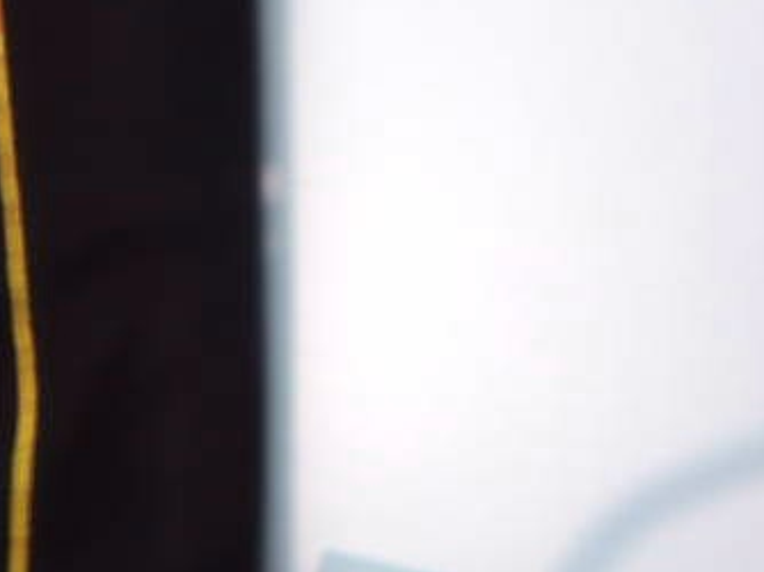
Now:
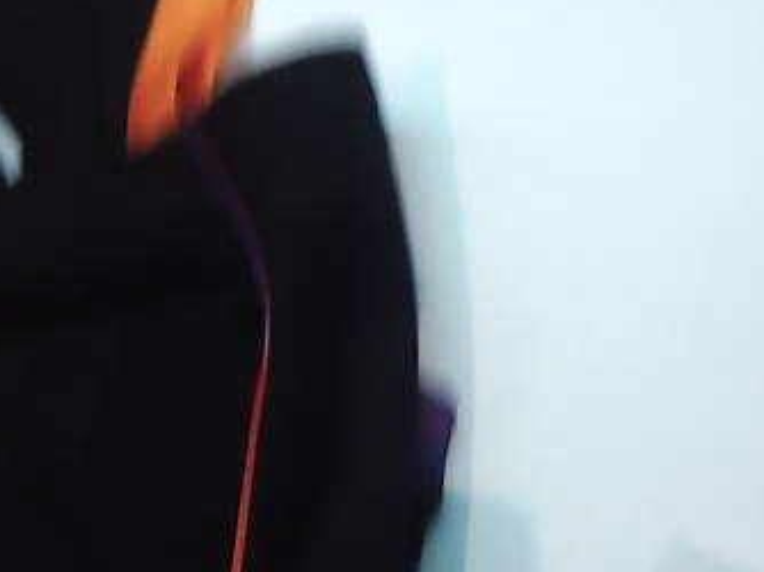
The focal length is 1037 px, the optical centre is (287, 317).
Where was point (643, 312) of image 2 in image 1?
out of view
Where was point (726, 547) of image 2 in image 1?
out of view
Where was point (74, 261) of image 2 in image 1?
out of view
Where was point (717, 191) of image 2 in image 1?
out of view
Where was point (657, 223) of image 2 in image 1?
out of view
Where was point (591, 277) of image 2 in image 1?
out of view
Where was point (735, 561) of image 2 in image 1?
out of view
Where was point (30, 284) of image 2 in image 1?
out of view
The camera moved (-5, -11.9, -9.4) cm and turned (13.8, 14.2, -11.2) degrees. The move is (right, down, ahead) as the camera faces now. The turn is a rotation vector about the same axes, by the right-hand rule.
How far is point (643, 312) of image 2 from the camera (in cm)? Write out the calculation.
Match in image 1: out of view, so can't triangulate
Depth ≈ 22.4 cm
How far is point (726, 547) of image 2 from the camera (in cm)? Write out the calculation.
Match in image 1: out of view, so can't triangulate
Depth ≈ 21.0 cm
